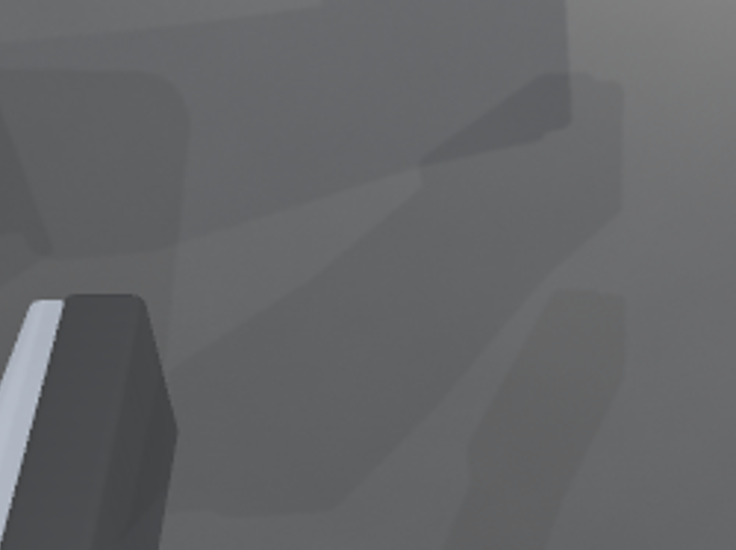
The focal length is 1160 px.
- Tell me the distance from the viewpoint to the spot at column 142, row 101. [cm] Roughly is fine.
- Approximately 15cm
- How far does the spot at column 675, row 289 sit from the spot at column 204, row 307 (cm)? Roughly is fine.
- Approximately 7cm
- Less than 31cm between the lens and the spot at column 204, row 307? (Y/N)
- Y
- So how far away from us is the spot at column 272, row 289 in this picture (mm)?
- Approximately 170mm
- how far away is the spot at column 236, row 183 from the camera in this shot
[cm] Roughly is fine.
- Approximately 16cm
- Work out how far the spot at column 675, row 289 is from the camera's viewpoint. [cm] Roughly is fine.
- Approximately 18cm
